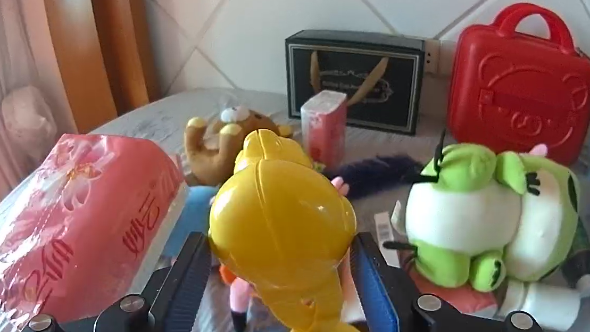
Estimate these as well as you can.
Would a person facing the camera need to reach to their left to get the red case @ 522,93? Yes
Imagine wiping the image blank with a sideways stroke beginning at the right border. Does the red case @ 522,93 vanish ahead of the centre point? Yes
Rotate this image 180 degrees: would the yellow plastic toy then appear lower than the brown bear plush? No
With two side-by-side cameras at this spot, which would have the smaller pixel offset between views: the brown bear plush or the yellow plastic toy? The brown bear plush
